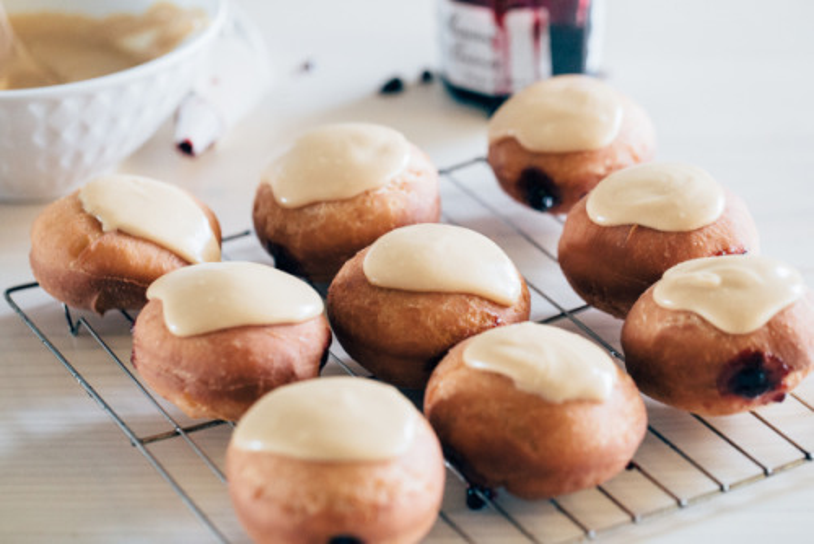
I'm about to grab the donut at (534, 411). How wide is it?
8.0 centimeters.

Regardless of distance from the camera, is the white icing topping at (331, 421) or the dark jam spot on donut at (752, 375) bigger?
The white icing topping.

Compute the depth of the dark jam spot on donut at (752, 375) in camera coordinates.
65.1 centimeters.

